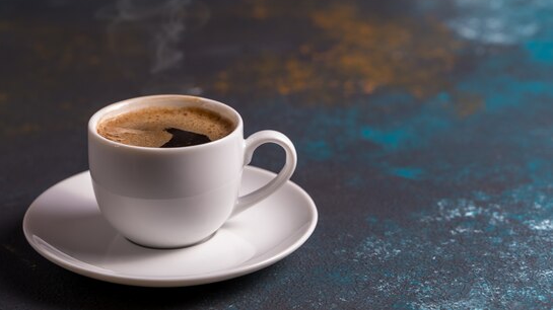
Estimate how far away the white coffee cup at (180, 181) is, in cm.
65.9
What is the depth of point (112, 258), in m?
0.671
